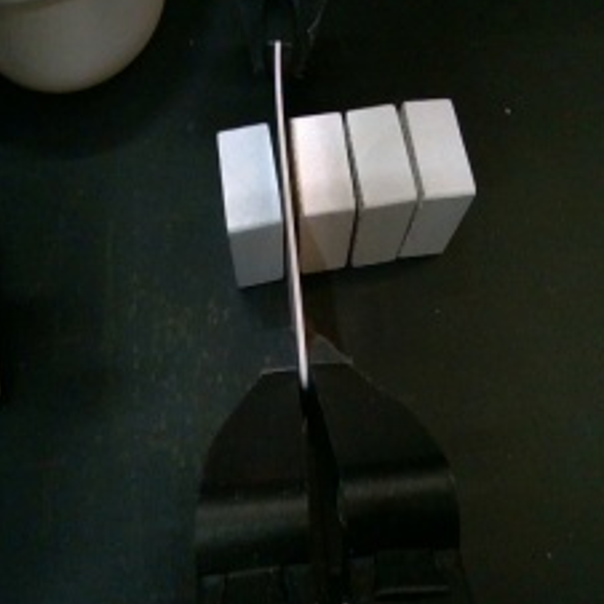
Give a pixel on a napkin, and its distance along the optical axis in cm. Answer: No napkin in this image
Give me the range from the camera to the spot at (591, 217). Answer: 17.5 centimeters
